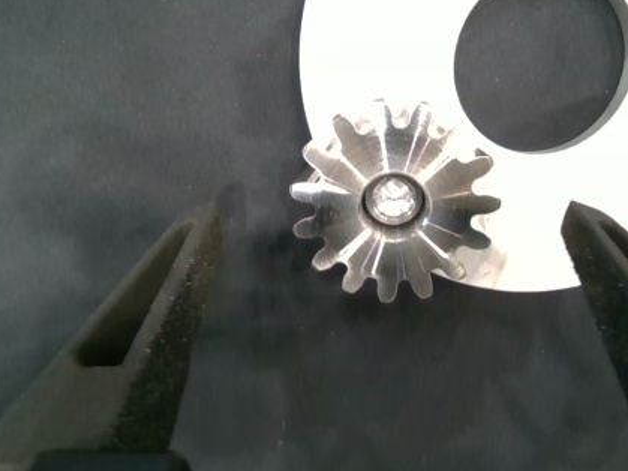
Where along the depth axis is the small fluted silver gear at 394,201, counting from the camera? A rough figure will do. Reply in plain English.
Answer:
The small fluted silver gear at 394,201 sits 11 centimetres from the camera.
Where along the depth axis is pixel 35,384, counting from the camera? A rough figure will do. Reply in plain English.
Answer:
Looking through the camera, pixel 35,384 is about 8 centimetres away.
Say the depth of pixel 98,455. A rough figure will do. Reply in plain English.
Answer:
The depth of pixel 98,455 is 6 centimetres.
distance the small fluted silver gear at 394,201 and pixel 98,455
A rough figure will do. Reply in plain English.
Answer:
The vector from the small fluted silver gear at 394,201 to pixel 98,455 has a length of 7 centimetres.
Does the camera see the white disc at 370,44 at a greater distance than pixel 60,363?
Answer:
Yep.
